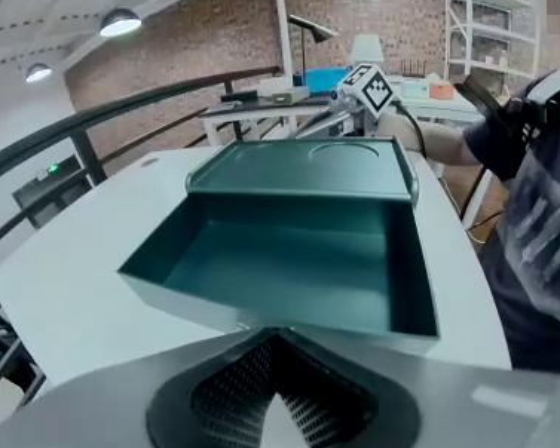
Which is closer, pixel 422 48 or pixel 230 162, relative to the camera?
pixel 230 162

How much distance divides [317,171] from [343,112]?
0.667 feet

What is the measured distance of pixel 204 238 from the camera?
0.262 metres

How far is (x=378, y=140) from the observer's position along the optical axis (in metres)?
0.285

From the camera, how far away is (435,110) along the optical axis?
965mm

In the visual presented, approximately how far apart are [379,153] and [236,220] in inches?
7.57

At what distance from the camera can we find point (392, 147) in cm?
26.6

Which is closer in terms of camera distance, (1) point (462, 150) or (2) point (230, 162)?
(2) point (230, 162)

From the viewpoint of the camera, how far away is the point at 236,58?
2936mm

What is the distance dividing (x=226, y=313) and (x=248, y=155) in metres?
0.224

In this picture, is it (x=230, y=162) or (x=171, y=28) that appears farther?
(x=171, y=28)

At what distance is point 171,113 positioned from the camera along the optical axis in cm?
348.3

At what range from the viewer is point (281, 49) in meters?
2.789

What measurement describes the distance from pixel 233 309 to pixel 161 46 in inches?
177.36

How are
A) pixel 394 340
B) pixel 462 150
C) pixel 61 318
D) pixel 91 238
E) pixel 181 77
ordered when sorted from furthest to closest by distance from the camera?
pixel 181 77
pixel 462 150
pixel 91 238
pixel 61 318
pixel 394 340

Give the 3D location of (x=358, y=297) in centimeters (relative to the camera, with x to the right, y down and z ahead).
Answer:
(6.7, 6.2, 18.2)

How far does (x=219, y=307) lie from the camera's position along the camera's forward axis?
14.0 centimetres

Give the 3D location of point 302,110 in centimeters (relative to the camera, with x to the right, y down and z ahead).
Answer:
(12.3, -60.0, 111.3)

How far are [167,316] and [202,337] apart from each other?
0.045 meters

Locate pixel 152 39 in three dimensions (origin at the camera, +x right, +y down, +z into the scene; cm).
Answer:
(-208.2, -313.8, 278.9)

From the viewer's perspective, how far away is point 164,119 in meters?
3.554

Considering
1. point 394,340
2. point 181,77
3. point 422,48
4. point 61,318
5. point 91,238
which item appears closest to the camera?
point 394,340

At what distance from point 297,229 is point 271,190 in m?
0.057
